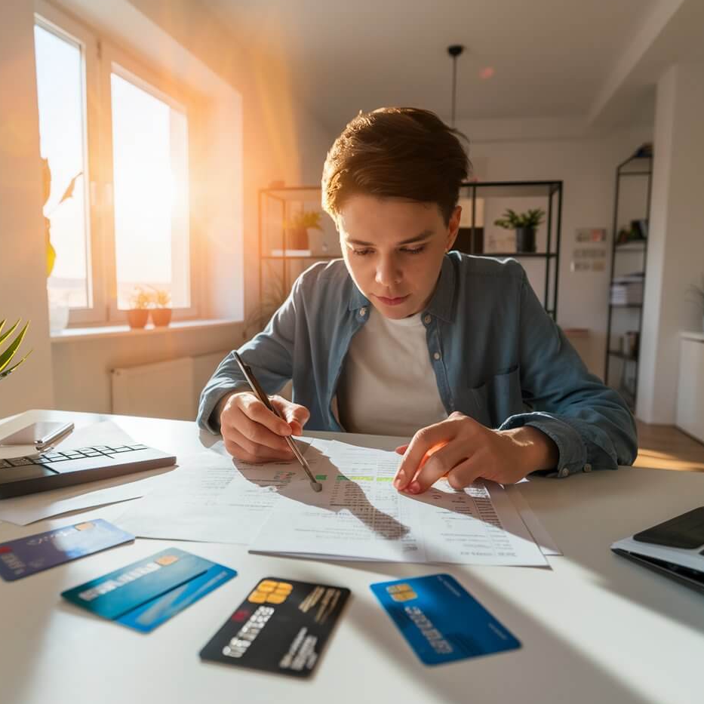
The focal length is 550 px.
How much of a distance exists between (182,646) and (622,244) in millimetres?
5380

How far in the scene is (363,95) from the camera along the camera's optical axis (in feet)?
14.7

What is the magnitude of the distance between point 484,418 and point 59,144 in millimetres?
2098

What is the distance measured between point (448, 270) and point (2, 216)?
1319 mm

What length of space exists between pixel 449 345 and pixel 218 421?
504 millimetres

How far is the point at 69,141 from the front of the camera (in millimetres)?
2317

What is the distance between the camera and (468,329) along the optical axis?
1171 mm

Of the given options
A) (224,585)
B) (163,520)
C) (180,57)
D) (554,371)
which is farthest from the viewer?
(180,57)

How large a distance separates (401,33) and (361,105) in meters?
1.42

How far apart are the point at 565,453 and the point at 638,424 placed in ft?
12.3

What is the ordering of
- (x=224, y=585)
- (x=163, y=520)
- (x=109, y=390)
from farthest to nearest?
(x=109, y=390)
(x=163, y=520)
(x=224, y=585)

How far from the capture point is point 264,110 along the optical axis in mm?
3812

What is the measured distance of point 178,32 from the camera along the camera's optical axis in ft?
8.78

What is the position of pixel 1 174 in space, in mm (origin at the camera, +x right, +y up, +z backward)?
(-1026, 519, -1588)

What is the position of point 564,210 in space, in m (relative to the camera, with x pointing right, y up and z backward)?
(2.03, 1.35, -5.33)

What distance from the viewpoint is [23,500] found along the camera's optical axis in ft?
2.13

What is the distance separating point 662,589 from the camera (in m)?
0.47

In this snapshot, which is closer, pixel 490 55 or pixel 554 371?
pixel 554 371

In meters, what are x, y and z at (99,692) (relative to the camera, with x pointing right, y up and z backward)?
(-0.16, -0.21, -0.34)

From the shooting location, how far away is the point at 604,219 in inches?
208

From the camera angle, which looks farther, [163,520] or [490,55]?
[490,55]

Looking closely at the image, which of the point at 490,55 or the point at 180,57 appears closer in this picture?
the point at 180,57

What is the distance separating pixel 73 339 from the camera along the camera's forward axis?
2005 mm
